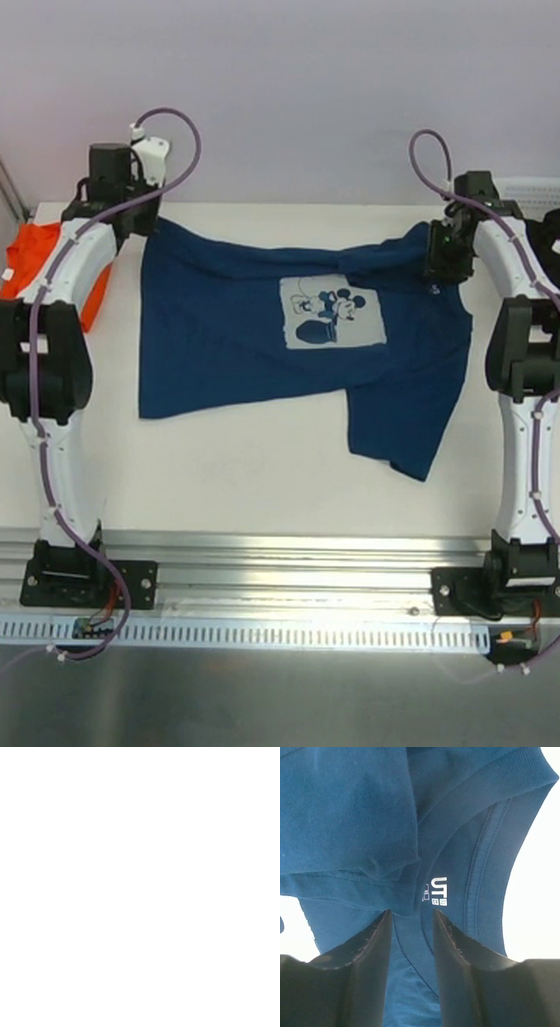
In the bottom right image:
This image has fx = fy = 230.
1. Is the navy t-shirt at (341, 817) on the gripper's line, within 5 cm?
no
2. The gripper must shift which way to line up with the neck label at (436, 893), left or right?
right
3. What forward distance along the gripper's axis separates the fingertips from the navy t-shirt at (341, 817)?
roughly 1.1 cm
